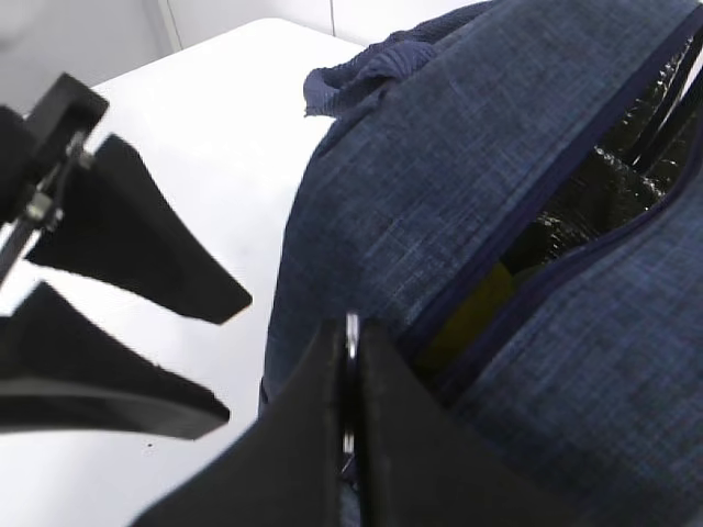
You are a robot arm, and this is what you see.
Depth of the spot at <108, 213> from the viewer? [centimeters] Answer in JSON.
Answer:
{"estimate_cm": 18.6}
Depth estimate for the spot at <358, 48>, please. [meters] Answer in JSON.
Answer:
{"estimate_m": 0.653}
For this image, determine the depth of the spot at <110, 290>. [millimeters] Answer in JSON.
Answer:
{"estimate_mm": 402}
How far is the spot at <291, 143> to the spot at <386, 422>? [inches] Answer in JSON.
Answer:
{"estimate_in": 18.3}
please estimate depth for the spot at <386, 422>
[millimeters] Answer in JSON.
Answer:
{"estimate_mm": 79}
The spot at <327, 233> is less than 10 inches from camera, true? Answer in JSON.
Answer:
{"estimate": true}
